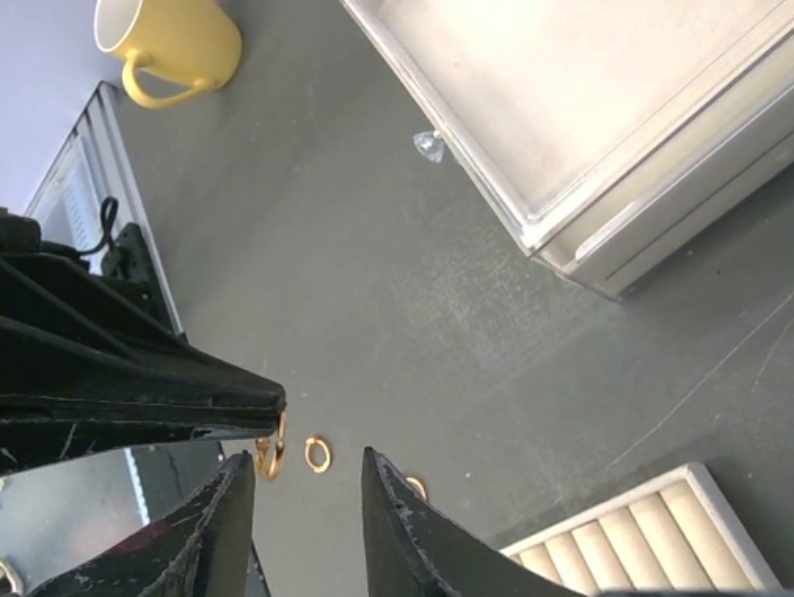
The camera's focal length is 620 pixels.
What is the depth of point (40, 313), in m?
0.148
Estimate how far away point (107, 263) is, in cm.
63.5
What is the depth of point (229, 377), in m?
0.155
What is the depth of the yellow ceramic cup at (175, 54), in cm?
52.9
